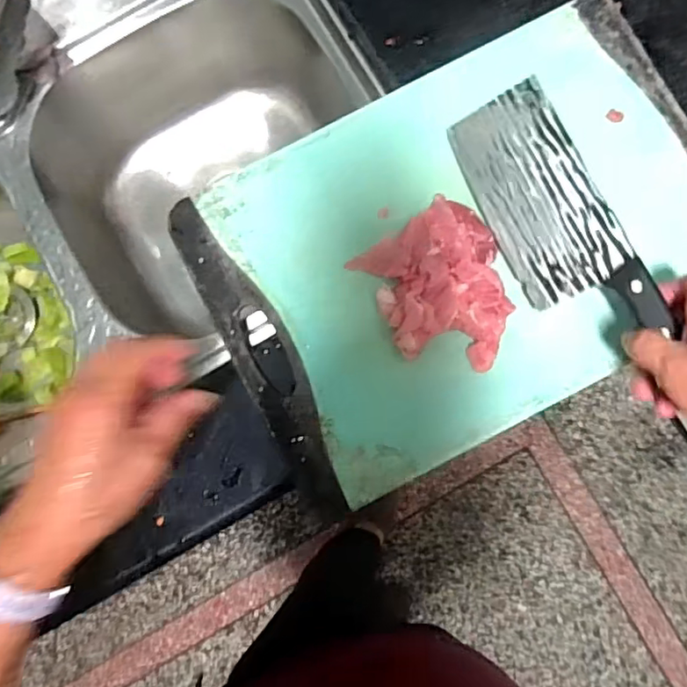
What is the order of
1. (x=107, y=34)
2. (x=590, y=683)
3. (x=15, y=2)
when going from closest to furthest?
(x=15, y=2) < (x=107, y=34) < (x=590, y=683)

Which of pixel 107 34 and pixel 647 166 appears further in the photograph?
pixel 107 34

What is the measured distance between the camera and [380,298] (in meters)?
0.480

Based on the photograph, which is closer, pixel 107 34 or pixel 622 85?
pixel 622 85

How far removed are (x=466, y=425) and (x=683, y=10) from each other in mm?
415

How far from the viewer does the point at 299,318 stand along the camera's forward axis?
48.4cm

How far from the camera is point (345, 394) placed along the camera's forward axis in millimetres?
475

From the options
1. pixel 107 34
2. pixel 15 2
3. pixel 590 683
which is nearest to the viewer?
pixel 15 2

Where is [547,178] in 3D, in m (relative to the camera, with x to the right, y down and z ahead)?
(0.162, -0.131, 0.457)

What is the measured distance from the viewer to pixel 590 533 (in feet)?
3.972

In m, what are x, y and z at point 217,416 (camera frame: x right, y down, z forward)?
(-0.107, 0.062, 0.488)

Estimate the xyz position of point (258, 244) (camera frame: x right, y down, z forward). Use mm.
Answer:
(-72, -84, 490)

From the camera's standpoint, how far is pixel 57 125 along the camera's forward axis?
565mm

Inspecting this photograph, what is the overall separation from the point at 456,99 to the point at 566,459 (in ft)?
3.113

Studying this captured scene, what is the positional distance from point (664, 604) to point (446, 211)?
1.116m

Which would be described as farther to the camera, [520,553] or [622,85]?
[520,553]

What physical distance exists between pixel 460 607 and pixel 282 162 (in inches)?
40.83

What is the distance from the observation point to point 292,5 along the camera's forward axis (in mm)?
558

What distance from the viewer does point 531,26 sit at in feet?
1.654

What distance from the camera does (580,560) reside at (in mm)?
1203

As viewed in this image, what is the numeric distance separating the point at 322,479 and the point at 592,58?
42.5 cm

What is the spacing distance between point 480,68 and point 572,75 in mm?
78

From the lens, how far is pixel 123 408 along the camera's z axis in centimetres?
33.7
